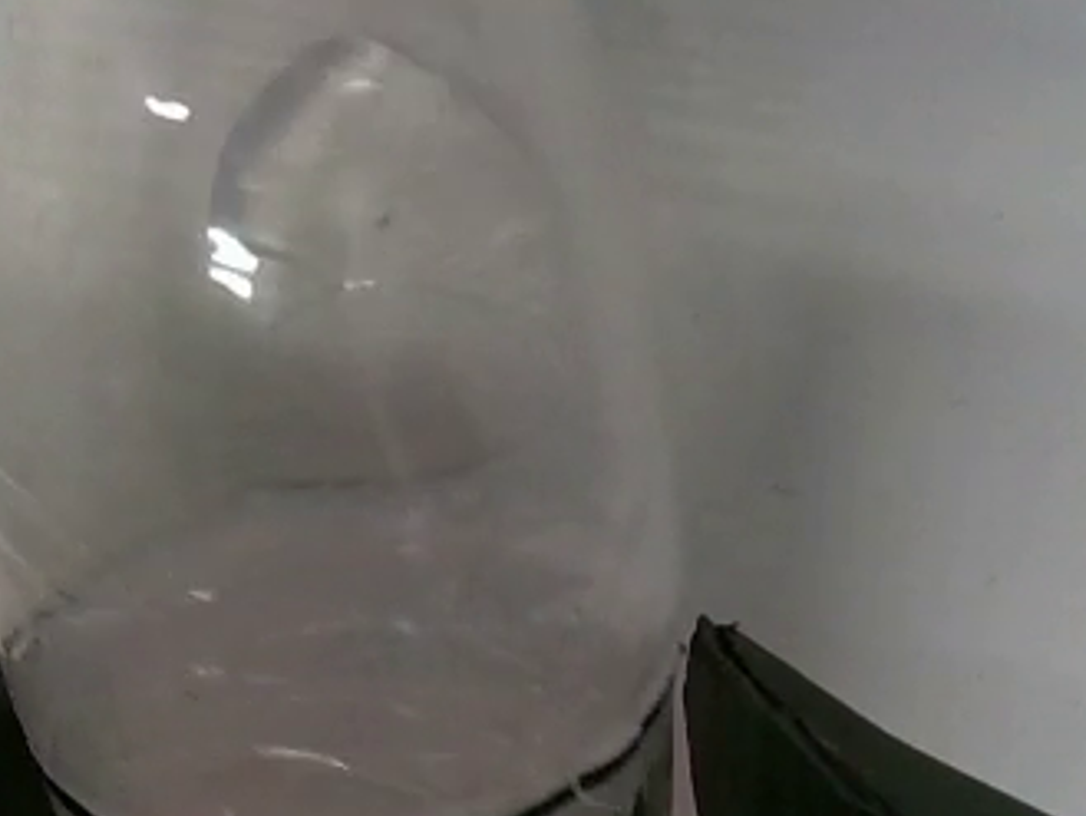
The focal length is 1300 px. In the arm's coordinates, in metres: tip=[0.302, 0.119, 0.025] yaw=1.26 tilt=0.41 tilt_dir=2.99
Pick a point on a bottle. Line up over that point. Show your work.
Bottle: at (315, 454)
Spot straight below the gripper: (382, 652)
Gap right in the image ≈ -0.009 m
Gap up in the image ≈ 0.020 m
Image right, in the arm's axes = (cos(yaw), sin(yaw)) = (cos(1.26), sin(1.26)) = (0.306, 0.952)
Image up, in the arm's axes = (-sin(yaw), cos(yaw)) = (-0.952, 0.306)
Move = gap right × image right + gap up × image up = -0.009 × (0.306, 0.952) + 0.020 × (-0.952, 0.306) = (-0.022, -0.002) m
Target = tip + move = (0.302, 0.119) + (-0.022, -0.002) = (0.280, 0.117) m
Length of the move = √((-0.022)² + (-0.002)²) = 0.022 m
Lined up already (within 0.02 m)? 0.022 ≥ 0.02, so no
